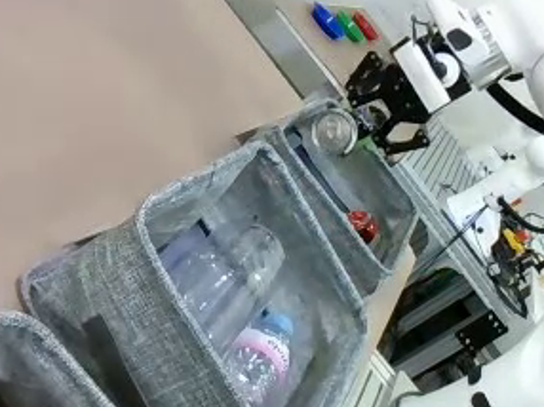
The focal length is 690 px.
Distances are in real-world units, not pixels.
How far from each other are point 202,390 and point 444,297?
2.08 meters

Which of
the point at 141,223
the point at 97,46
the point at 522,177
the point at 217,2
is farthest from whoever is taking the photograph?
the point at 522,177

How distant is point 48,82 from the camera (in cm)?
64.9

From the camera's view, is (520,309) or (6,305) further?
(520,309)

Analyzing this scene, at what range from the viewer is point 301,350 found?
2.258 ft

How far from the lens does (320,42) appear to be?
2420 millimetres

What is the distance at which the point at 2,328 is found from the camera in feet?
1.20

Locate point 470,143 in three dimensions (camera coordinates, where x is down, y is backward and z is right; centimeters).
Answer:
(-28.4, -305.3, 89.9)

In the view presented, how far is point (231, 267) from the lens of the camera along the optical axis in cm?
68.7

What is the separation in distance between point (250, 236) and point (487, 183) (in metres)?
1.57

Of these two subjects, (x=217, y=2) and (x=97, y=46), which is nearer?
(x=97, y=46)

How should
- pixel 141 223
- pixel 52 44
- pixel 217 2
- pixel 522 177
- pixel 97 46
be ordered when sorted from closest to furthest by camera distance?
1. pixel 141 223
2. pixel 52 44
3. pixel 97 46
4. pixel 217 2
5. pixel 522 177

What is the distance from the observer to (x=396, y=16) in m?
3.08

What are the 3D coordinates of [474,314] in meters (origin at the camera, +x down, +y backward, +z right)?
(0.369, -2.239, 0.683)

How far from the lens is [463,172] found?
8.671 ft

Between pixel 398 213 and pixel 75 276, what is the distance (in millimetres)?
664

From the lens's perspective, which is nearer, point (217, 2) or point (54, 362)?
point (54, 362)

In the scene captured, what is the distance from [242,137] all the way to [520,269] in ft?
5.56

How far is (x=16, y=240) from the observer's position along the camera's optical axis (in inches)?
19.81

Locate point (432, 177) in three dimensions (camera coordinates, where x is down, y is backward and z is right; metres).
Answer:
(-0.090, -2.244, 0.529)

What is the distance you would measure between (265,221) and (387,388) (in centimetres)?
51.3

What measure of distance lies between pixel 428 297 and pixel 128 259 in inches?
83.48

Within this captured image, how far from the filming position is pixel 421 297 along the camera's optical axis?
8.001ft
